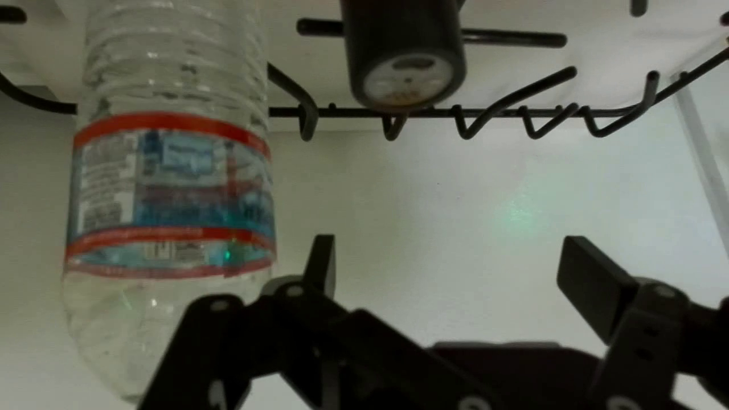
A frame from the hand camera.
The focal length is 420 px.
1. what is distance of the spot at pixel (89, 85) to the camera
5.3 in
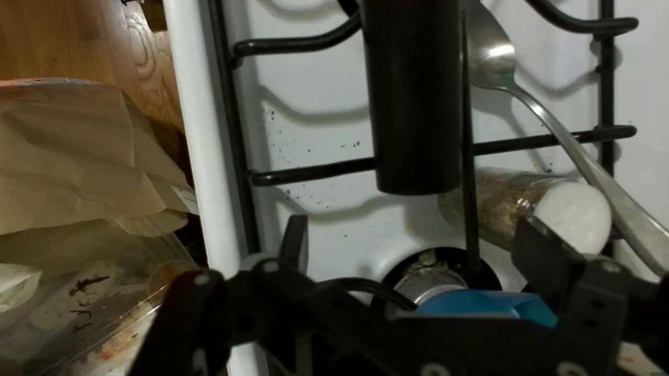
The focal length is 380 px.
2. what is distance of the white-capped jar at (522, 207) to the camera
6.9 in
